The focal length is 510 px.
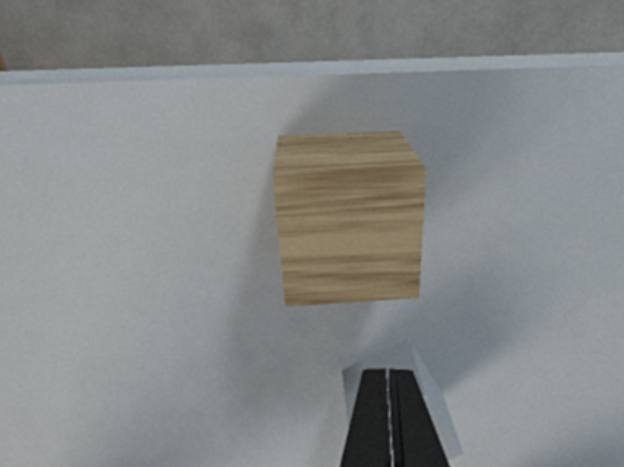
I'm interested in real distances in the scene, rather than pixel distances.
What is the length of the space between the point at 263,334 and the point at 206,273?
0.048 metres

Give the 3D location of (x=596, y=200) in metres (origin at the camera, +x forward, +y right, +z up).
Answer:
(0.259, 0.150, 0.017)

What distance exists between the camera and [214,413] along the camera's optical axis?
31.4 centimetres

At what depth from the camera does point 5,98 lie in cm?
23.5

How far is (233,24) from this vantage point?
85.8cm

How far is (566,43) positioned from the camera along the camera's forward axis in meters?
0.871

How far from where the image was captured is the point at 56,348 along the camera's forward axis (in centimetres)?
29.0

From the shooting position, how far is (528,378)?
0.310m

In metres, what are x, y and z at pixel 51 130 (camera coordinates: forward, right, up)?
(0.241, -0.113, 0.044)

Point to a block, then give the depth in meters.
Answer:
[348,218], 0.199 meters

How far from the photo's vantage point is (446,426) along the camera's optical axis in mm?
261

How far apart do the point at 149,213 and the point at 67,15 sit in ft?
2.410

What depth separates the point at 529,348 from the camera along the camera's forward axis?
299mm
